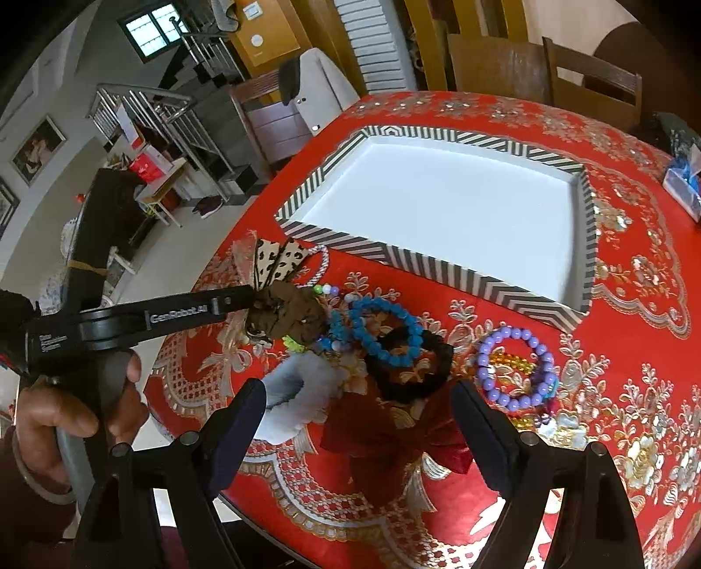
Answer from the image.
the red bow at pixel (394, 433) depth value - 17.3 centimetres
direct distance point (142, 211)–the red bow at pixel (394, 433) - 352.8 centimetres
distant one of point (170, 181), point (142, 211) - point (142, 211)
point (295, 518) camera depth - 16.9 centimetres
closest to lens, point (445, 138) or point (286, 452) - point (286, 452)
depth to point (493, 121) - 34.7 centimetres
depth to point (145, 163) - 167.8 centimetres
